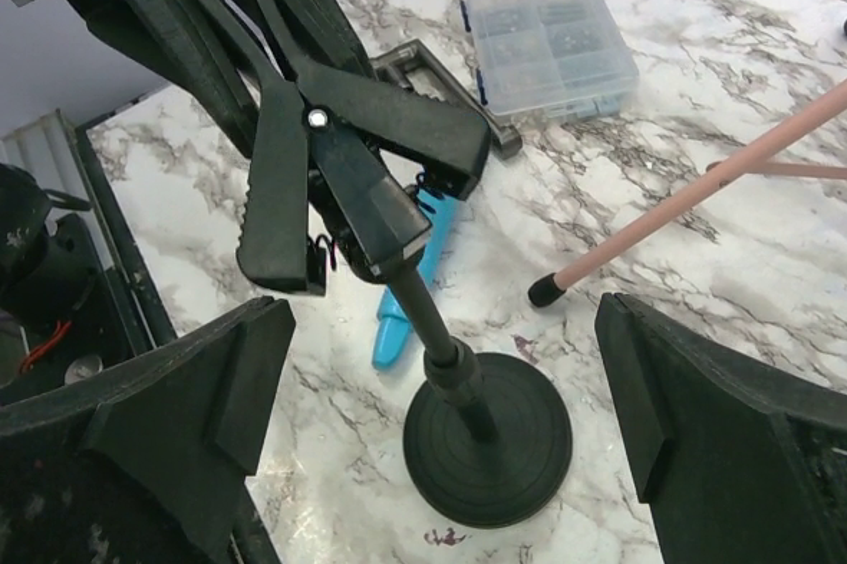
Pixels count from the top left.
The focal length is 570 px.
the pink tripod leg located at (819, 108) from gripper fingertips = 256 millimetres.
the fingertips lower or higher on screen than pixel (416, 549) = Higher.
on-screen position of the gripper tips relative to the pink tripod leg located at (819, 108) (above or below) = Below.
